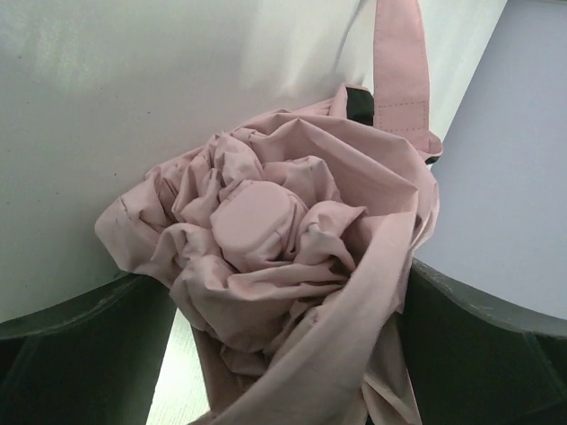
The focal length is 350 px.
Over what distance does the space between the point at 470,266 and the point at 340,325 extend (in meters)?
0.767

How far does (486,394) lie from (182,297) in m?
0.080

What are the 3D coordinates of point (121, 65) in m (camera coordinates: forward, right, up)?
(0.098, -0.046, 0.042)

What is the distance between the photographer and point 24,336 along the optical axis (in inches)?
2.42

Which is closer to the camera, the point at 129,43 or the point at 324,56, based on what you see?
the point at 129,43

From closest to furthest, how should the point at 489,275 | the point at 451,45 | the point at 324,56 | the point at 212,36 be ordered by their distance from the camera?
the point at 212,36, the point at 324,56, the point at 451,45, the point at 489,275

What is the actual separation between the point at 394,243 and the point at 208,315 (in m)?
0.058

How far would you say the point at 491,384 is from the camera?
72 millimetres

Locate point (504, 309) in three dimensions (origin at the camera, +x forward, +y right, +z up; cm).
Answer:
(8.3, 5.3, -2.3)

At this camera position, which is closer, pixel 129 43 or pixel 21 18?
pixel 21 18

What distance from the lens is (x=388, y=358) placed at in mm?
125

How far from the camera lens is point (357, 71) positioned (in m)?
0.226

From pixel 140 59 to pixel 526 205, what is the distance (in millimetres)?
798

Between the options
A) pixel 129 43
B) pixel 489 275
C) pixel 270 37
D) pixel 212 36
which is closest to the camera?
pixel 129 43

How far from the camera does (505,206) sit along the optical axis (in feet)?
2.341

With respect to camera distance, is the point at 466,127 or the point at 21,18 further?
the point at 466,127

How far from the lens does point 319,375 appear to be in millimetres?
89

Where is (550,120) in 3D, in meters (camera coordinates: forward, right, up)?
(0.674, 0.521, 0.180)

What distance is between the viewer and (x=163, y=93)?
0.371ft

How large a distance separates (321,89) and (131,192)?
128mm

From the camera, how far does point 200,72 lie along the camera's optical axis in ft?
0.400

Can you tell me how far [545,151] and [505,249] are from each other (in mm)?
209

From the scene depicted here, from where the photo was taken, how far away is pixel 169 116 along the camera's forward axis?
0.119 m
